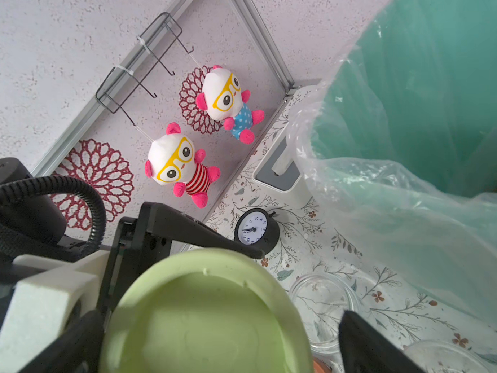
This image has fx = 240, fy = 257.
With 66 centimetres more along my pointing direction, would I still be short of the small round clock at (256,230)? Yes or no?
No.
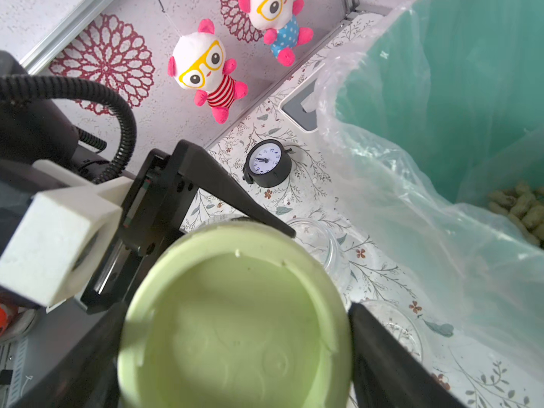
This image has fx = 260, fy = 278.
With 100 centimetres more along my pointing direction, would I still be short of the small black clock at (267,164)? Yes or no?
No.
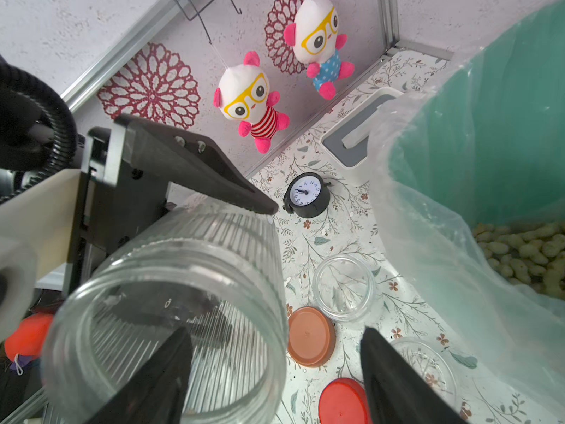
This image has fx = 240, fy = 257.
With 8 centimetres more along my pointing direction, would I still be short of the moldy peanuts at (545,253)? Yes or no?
Yes.
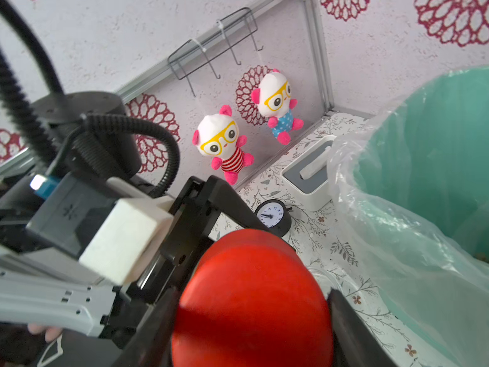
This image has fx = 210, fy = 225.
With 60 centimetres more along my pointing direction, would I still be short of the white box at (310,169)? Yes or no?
No.
